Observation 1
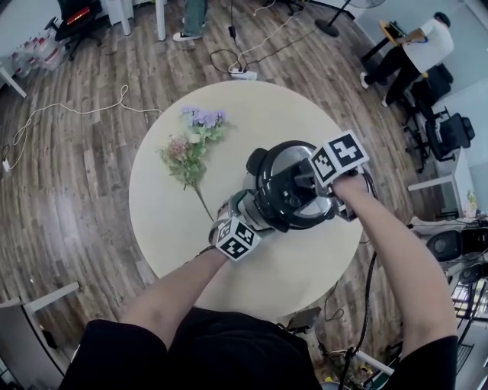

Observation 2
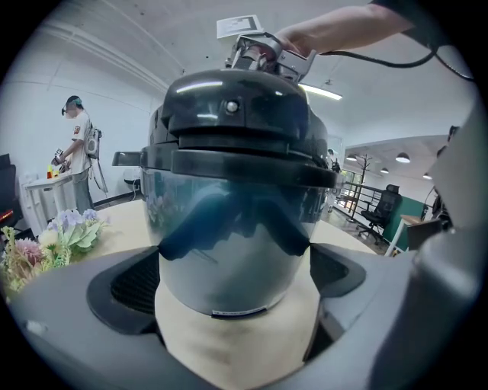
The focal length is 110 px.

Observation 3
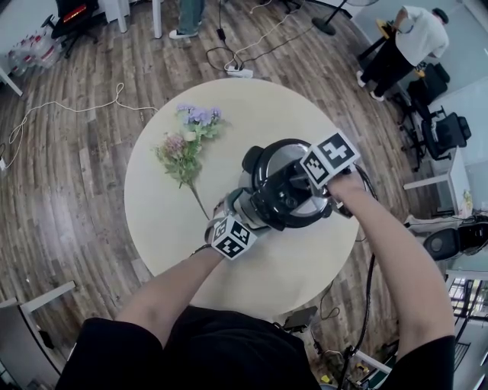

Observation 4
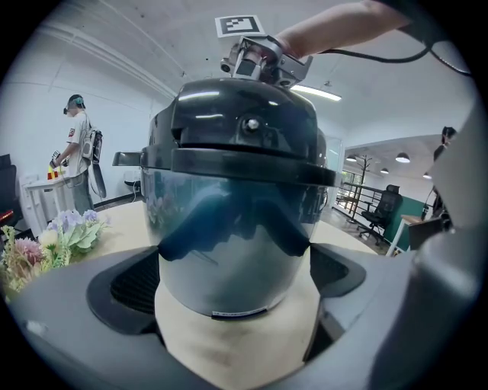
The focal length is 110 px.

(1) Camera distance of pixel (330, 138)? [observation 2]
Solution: 3.11 m
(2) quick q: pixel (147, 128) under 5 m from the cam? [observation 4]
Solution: yes
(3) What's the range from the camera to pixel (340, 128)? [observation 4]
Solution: 2.93 m
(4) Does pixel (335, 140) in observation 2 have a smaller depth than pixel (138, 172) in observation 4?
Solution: no
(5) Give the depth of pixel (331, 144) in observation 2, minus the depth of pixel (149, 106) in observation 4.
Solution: 1.02 m
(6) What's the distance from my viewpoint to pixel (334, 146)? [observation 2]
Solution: 3.15 m
